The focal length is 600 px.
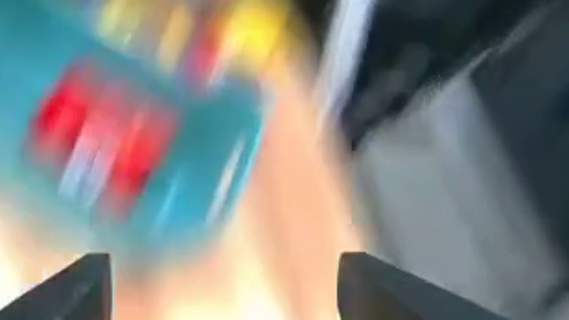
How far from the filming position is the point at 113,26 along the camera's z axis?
1.084ft

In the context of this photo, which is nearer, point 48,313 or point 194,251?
point 48,313

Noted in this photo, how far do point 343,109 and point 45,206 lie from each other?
0.849ft

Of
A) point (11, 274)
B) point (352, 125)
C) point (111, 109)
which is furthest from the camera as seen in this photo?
point (352, 125)

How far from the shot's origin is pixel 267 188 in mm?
402

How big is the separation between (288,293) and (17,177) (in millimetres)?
177

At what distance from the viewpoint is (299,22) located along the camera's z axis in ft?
1.613

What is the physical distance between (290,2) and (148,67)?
19.3 cm

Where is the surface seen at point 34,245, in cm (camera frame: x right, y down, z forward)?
(-13.1, 4.5, 29.3)

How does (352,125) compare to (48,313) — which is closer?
(48,313)

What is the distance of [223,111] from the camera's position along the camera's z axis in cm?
33.7

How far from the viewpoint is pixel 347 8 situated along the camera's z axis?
50.9cm

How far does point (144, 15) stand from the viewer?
40.6 cm

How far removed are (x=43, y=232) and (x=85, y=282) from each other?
0.773 feet

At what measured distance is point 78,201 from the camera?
30.3 centimetres

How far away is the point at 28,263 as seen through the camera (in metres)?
0.287

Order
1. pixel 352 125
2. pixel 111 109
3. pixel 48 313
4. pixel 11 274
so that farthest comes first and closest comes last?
pixel 352 125 > pixel 111 109 > pixel 11 274 > pixel 48 313

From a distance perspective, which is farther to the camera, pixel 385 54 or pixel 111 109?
pixel 385 54

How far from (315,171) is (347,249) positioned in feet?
0.192

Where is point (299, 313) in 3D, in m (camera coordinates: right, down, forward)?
(0.008, 0.094, 0.370)

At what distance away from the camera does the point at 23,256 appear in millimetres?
287

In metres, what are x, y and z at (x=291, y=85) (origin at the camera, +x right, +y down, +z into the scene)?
(0.003, -0.056, 0.462)

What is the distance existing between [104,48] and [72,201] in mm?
91
